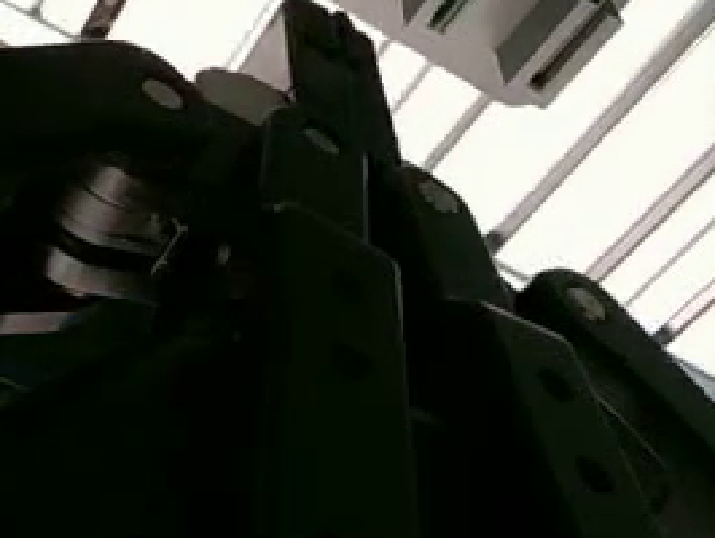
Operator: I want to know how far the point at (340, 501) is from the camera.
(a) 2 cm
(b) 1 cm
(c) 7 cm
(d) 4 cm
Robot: (c)
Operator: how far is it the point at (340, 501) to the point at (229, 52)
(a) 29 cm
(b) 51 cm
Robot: (a)
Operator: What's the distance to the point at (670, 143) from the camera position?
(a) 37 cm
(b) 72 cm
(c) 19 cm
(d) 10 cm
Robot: (a)
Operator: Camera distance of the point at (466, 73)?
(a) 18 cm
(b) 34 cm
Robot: (b)
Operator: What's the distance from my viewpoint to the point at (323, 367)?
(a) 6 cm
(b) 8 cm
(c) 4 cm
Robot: (b)
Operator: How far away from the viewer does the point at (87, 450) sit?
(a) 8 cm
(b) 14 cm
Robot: (a)
